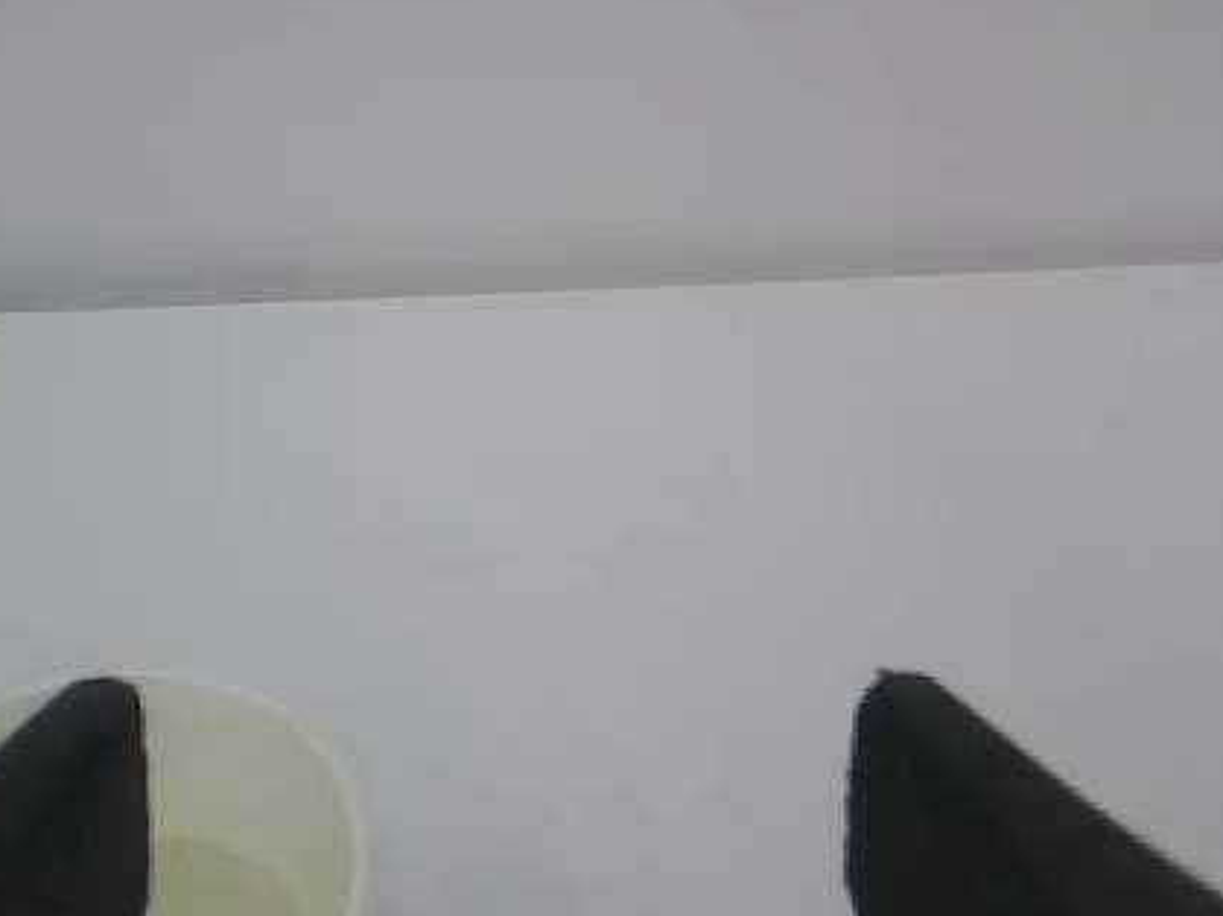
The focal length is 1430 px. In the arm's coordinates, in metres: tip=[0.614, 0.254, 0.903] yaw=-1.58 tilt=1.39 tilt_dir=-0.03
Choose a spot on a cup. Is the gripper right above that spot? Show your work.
Cup: at (243, 905)
Going straight down, the gripper lands: below the picture
Gap right in the picture ≈ -0.029 m
Gap up in the picture ≈ 0.061 m
Picture right, in the arm's axes = (cos(yaw), sin(yaw)) = (cos(-1.58), sin(-1.58)) = (-0.009, -1.000)
Picture up, in the arm's axes = (-sin(yaw), cos(yaw)) = (1.000, -0.009)
Move = gap right × picture right + gap up × picture up = -0.029 × (-0.009, -1.000) + 0.061 × (1.000, -0.009) = (0.061, 0.028) m
New position = tip + move = (0.614, 0.254) + (0.061, 0.028) = (0.675, 0.282) m
Length of the move = √(0.061² + 0.028²) = 0.067 m
Lined up (within 0.02 m)? 0.067 ≥ 0.02, so no
